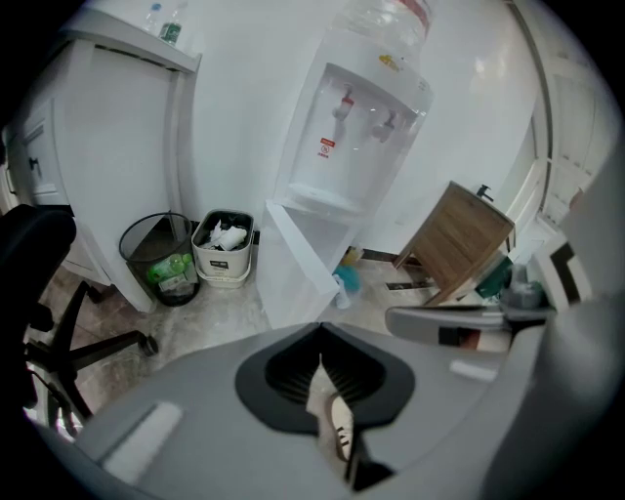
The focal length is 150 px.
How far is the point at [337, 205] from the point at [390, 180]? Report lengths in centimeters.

16.4 cm

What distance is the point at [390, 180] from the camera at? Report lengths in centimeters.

35.0 cm

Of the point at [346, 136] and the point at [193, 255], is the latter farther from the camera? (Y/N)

Y

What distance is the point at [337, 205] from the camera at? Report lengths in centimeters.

35.9 cm

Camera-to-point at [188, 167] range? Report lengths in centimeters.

44.5 cm

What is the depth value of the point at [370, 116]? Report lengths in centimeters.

26.4 cm

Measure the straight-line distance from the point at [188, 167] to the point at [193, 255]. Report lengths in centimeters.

36.8 cm

